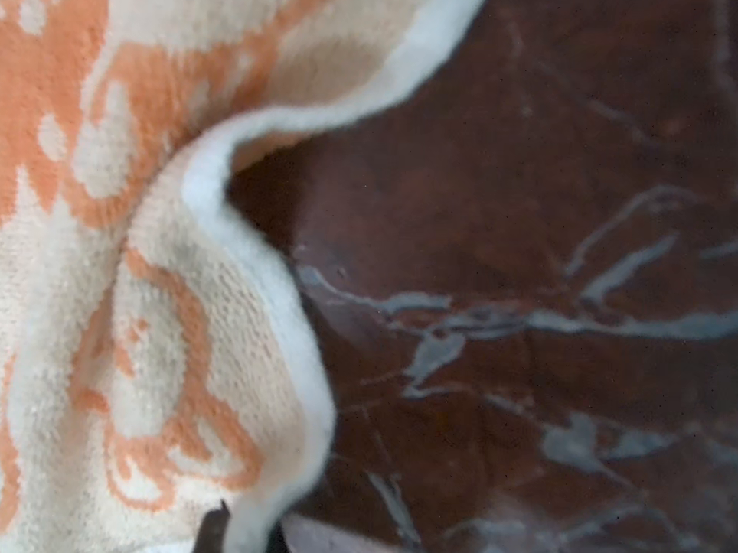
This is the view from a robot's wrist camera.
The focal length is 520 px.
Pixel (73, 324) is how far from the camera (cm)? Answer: 9.0 cm.
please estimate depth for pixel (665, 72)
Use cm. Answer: 7.5 cm.
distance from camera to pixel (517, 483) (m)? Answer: 0.095 m.
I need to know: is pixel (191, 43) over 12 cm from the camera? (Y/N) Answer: N.
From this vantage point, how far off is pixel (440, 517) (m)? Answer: 0.100 m.
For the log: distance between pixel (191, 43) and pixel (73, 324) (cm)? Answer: 5.5 cm.
